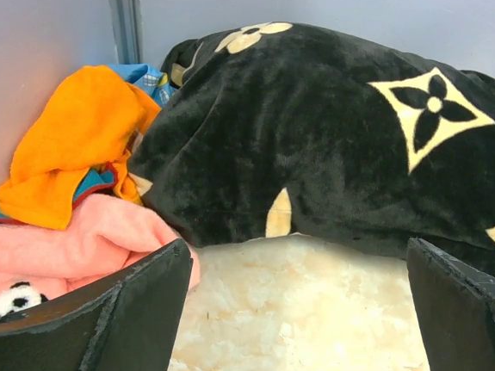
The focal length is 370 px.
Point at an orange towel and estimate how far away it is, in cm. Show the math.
Position in the image: (100, 109)
Endpoints: (52, 228), (124, 81)
Size in the image = sqrt((124 - 52)**2 + (228 - 81)**2) = 164 px
Actual size ~ 19.9 cm
Distance = focal length * actual size / size in the image = 370 * 19.9 / 164 = 44.9 cm
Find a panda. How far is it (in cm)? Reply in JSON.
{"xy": [21, 297], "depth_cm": 35.6}
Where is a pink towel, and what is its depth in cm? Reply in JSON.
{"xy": [16, 264], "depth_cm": 35.9}
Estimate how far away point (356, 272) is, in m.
0.498
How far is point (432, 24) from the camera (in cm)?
54.9
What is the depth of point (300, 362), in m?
0.406
